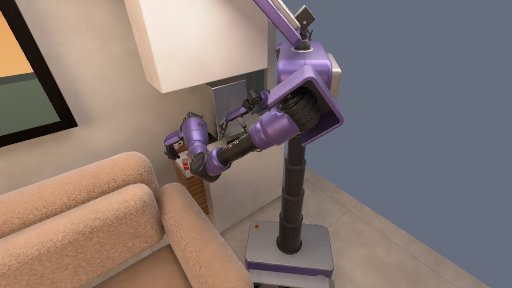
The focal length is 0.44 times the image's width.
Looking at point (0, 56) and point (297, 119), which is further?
point (0, 56)

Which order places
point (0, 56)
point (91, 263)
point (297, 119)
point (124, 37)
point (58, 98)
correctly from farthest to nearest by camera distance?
point (124, 37)
point (58, 98)
point (0, 56)
point (91, 263)
point (297, 119)

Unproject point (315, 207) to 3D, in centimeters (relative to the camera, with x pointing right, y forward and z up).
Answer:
(64.3, 252.2, -68.7)

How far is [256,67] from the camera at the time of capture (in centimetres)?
178.7

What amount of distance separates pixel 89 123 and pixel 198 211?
1.170 m

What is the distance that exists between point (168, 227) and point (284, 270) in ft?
3.213

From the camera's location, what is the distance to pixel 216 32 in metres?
1.475

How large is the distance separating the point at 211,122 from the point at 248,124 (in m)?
0.450

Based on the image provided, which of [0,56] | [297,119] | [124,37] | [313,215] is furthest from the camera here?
[313,215]

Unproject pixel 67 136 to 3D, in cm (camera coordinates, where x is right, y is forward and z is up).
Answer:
(-139.0, 172.0, 5.5)

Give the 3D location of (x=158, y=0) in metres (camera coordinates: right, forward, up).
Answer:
(-0.506, 1.211, 0.745)

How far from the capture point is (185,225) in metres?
1.227

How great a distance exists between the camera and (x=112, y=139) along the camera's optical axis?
192.3 cm

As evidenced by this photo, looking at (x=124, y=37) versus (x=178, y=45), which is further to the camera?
(x=124, y=37)

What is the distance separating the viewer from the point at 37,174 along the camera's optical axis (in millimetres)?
1707

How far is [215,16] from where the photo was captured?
56.20 inches

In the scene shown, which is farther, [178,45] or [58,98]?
[58,98]

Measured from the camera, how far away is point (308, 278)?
174.4 cm

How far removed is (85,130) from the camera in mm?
1775

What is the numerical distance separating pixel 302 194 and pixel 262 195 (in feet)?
3.186

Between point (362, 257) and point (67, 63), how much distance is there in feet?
8.900

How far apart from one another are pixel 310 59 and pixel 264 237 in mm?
1502

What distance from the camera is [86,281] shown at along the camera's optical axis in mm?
1206
